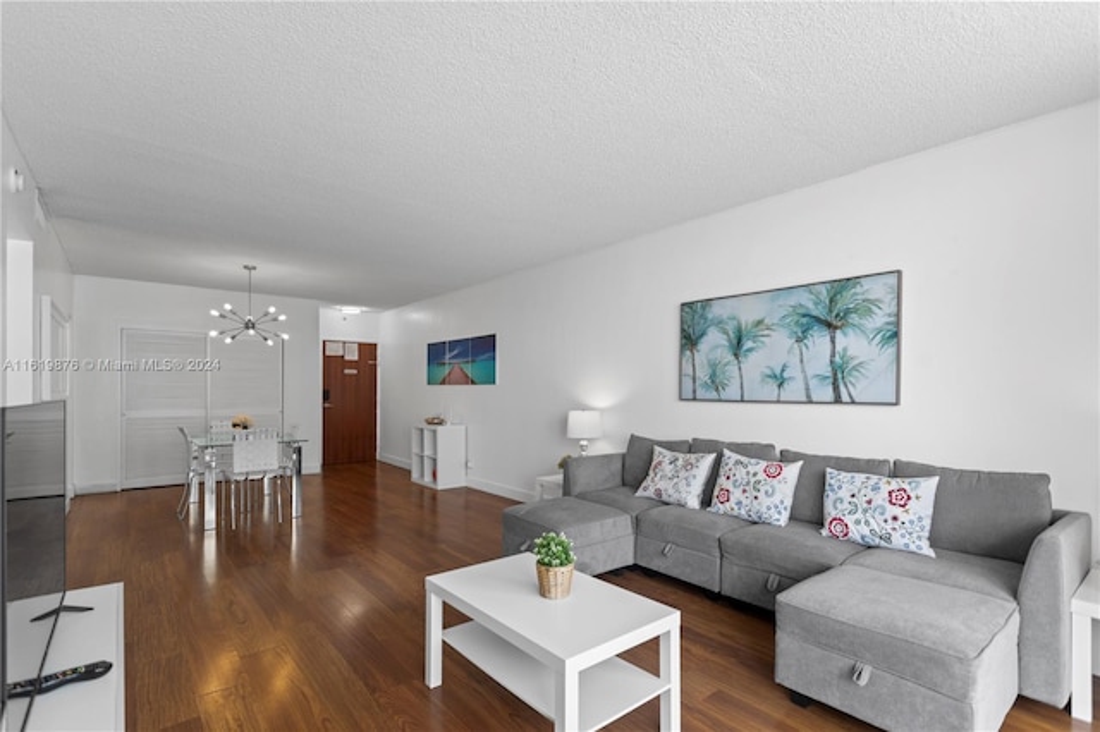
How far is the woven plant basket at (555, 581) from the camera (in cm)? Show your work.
Endpoints: (535, 570), (574, 570)
Real size ~ 14.9 cm
Apparent size = 574 - 535 = 39 px
Focal length ~ 560 px
Distance from the camera = focal length * real size / apparent size = 560 * 14.9 / 39 = 213.9 cm
